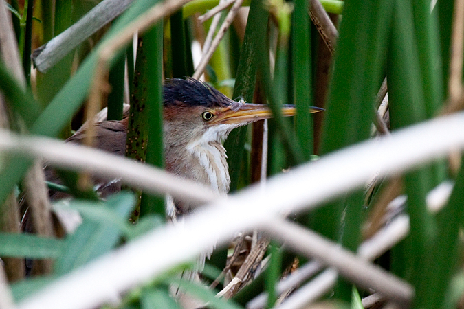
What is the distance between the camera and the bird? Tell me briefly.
Looks like 0.388 meters.
